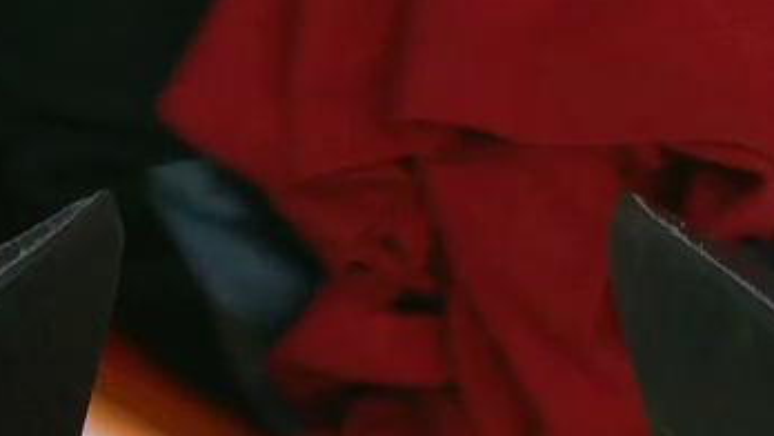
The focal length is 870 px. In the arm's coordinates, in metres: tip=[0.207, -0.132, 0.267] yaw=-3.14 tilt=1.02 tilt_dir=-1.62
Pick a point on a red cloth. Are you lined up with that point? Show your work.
Red cloth: pixel (505, 25)
Going straight down, the gripper lands at: (330, 227)
Error right in the image: about 0.047 m
Error up in the image: about 0.055 m
Image right, in the arm's axes = (cos(yaw), sin(yaw)) = (cos(-3.14), sin(-3.14)) = (-1.000, -0.002)
Image up, in the arm's axes = (-sin(yaw), cos(yaw)) = (0.002, -1.000)
Move = error right * image right + error up * image up = 0.047 * (-1.000, -0.002) + 0.055 * (0.002, -1.000) = (-0.047, -0.055) m
New position = tip + move = (0.207, -0.132) + (-0.047, -0.055) = (0.160, -0.187) m
Length of the move = sqrt((-0.047)^2 + (-0.055)^2) = 0.072 m
Lined up (within 0.02 m)? 0.072 >= 0.02, so no
